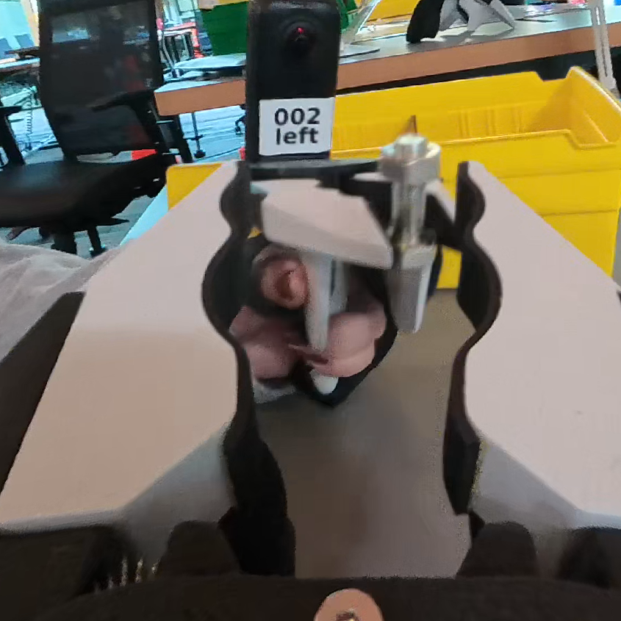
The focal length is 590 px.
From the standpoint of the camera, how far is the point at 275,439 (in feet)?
0.967

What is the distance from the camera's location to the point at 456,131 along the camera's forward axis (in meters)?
0.505

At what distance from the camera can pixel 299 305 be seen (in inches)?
9.43

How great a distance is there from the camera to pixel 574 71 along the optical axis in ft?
1.471

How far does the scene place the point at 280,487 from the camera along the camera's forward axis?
0.267 m

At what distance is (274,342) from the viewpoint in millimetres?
272

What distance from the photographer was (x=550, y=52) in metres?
0.706

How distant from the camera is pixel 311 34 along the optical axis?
26.5cm

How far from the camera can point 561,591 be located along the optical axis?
5.6cm
